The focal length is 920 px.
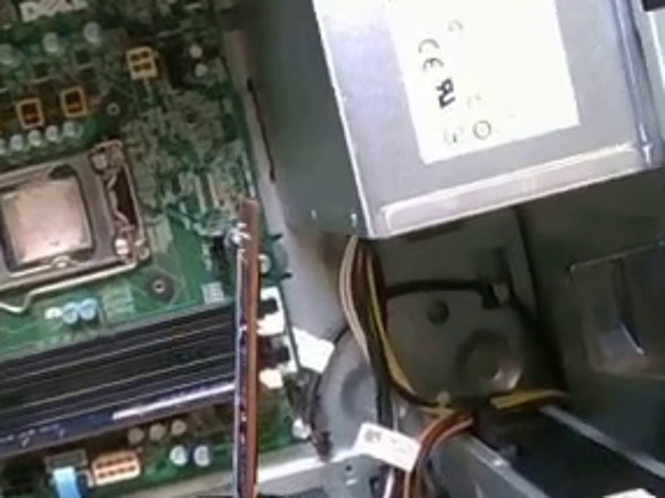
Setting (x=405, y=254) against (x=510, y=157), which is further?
(x=405, y=254)

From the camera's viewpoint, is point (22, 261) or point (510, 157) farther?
point (22, 261)

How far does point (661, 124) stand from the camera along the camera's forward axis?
25.3cm

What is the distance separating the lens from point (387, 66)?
245 mm

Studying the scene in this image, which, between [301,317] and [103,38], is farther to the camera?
[301,317]

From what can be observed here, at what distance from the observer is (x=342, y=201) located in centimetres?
27.0

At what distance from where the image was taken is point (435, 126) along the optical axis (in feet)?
0.816

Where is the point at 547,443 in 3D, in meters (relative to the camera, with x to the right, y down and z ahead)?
(0.074, 0.068, 0.337)

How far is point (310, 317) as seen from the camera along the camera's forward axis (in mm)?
399

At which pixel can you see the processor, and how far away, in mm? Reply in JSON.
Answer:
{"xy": [38, 212], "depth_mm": 361}

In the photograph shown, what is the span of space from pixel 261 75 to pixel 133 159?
62 mm

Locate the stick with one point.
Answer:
[247, 345]

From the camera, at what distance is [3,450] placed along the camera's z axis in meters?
0.347

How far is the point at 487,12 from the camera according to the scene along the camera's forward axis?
0.250m

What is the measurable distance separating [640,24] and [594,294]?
7.2 cm

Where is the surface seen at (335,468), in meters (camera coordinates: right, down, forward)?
(0.001, 0.095, 0.400)

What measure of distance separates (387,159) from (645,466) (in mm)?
131

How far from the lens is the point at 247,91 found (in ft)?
1.271

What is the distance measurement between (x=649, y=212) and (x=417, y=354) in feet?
0.499
